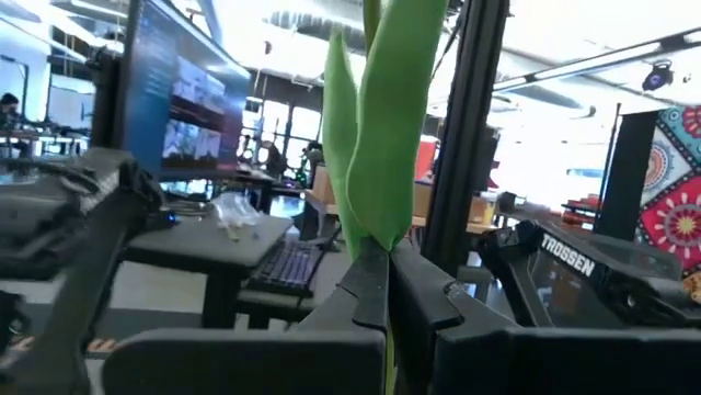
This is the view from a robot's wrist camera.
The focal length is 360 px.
is the spot at pixel <54, 243> nearer to camera compared to the spot at pixel <353, 313>
(yes/no)
No.

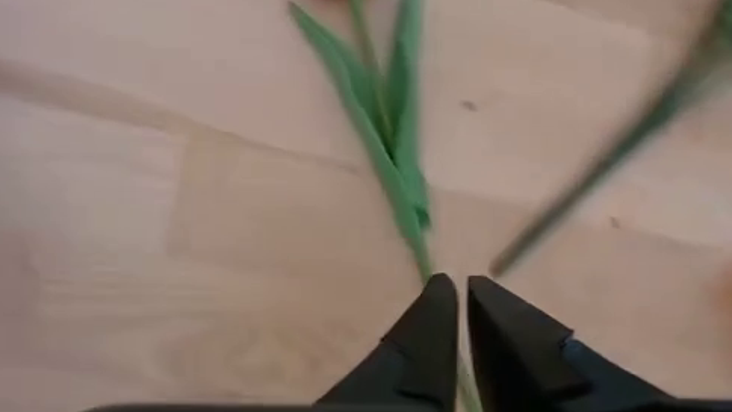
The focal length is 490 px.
is the spot at pixel <380, 71> nearer to camera compared to the spot at pixel <401, 399>
(yes/no)
No.

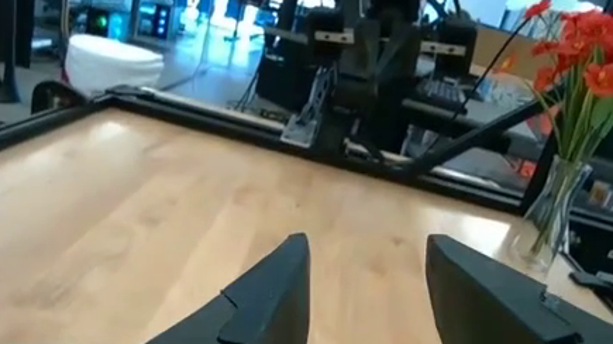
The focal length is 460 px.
is the spot at pixel <517, 244> nearer to camera compared to the spot at pixel <236, 309>
(yes/no)
No.

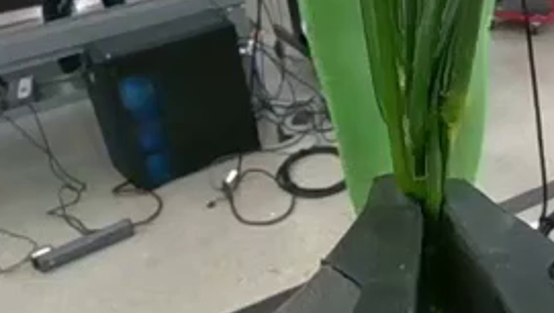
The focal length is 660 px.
is the spot at pixel <201, 133> nearer to camera compared to the spot at pixel <479, 264>
(yes/no)
No.

